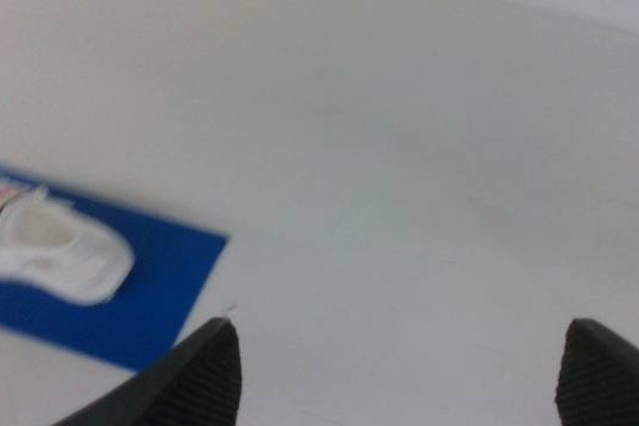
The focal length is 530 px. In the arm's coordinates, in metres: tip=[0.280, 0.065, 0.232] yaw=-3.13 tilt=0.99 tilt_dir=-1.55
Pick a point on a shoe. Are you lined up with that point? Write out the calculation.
Shoe: at (52, 241)
Spot straight below the gripper: below the image
Gap right in the image ≈ -0.209 m
Gap up in the image ≈ 0.138 m
Image right, in the arm's axes = (cos(yaw), sin(yaw)) = (cos(-3.13), sin(-3.13)) = (-1.000, -0.012)
Image up, in the arm's axes = (-sin(yaw), cos(yaw)) = (0.012, -1.000)
Move = gap right × image right + gap up × image up = -0.209 × (-1.000, -0.012) + 0.138 × (0.012, -1.000) = (0.211, -0.135) m
Goal = tip + move = (0.280, 0.065) + (0.211, -0.135) = (0.491, -0.070) m
Length of the move = √(0.211² + (-0.135)²) = 0.250 m
Lined up (within 0.02 m)? 0.250 ≥ 0.02, so no
